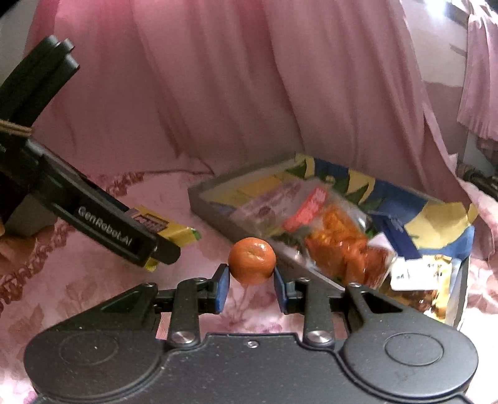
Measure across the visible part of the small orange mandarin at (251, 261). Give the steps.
Real size: about 2.9 cm
Edge pixels: (240, 240), (262, 282)
Apparent size = sqrt((262 - 240)^2 + (282 - 240)^2) = 47 px
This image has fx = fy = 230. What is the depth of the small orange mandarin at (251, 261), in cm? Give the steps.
Depth = focal length * real size / apparent size = 230 * 2.9 / 47 = 14.2 cm
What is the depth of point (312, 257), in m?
0.20
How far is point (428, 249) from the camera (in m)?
0.24
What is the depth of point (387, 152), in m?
0.36
